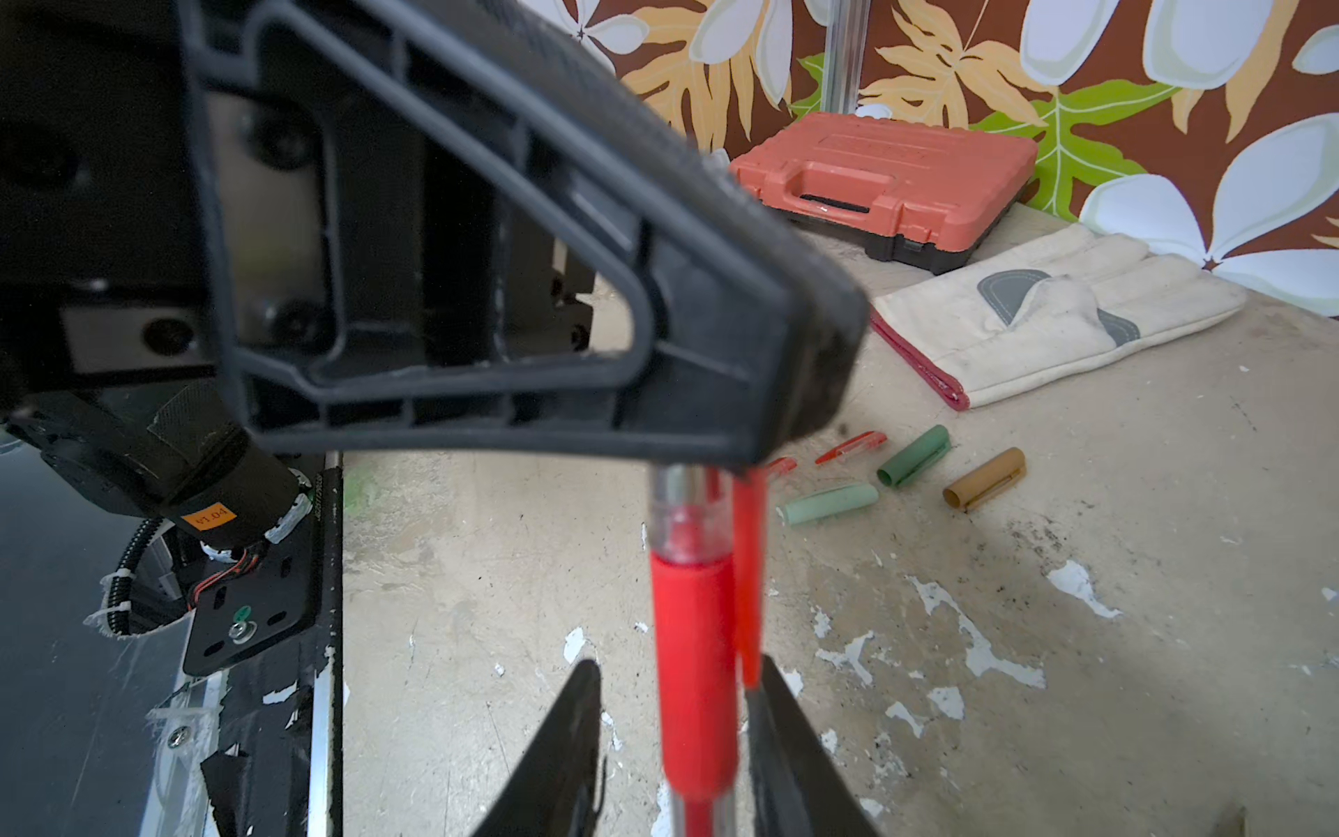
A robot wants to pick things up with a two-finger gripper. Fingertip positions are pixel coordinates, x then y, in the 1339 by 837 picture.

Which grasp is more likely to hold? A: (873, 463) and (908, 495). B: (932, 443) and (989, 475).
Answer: A

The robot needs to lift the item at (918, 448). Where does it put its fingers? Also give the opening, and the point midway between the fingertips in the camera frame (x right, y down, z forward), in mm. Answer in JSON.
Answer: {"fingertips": [[874, 456], [927, 490]], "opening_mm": 36, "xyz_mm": [151, 33, 304]}

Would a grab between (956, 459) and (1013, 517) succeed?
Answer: Yes

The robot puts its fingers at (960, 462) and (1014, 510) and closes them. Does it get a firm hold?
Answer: Yes

